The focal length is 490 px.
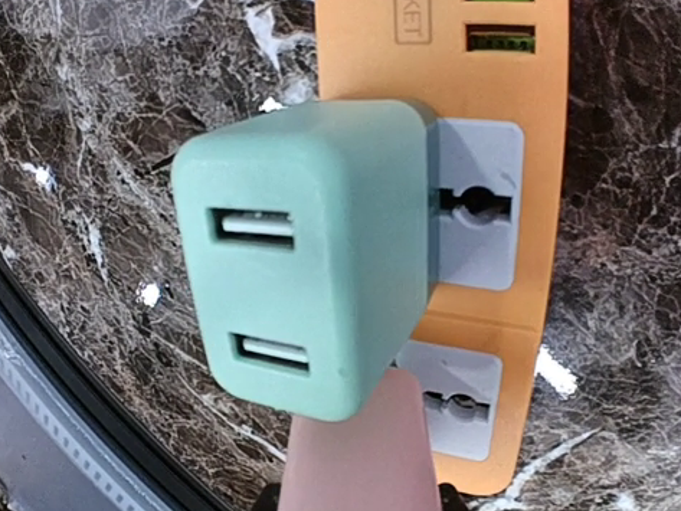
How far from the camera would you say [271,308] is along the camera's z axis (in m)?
0.062

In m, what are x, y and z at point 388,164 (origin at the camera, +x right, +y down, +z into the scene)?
(0.006, -0.012, 0.063)

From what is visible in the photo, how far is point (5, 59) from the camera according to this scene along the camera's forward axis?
0.605ft

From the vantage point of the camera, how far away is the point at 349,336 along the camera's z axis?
2.37 inches

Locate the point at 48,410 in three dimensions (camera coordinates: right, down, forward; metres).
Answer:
(-0.203, 0.107, 0.289)

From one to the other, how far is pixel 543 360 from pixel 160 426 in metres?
0.189

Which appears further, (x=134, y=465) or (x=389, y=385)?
(x=134, y=465)

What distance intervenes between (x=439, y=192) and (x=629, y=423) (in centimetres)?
9.9

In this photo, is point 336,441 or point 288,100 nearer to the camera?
point 336,441

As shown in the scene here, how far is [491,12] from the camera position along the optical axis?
76 millimetres

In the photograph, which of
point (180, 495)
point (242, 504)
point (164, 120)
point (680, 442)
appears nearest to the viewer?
point (680, 442)

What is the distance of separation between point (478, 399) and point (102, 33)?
0.171 m

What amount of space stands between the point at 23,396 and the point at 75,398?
0.079 meters

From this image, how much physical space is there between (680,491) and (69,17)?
281mm

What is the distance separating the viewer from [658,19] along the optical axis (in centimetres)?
8.6

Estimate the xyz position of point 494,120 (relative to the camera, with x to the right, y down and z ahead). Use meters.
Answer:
(0.028, -0.024, 0.084)

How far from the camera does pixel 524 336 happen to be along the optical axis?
0.319 feet

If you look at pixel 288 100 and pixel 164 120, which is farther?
pixel 164 120

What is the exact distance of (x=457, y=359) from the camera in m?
0.106

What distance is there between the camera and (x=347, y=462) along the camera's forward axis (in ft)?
0.251

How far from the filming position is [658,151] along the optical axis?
0.098 metres

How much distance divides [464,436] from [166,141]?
0.130 metres

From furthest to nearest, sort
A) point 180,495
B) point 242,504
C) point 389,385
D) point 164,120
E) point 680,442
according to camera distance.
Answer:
point 180,495 > point 242,504 > point 164,120 > point 680,442 > point 389,385
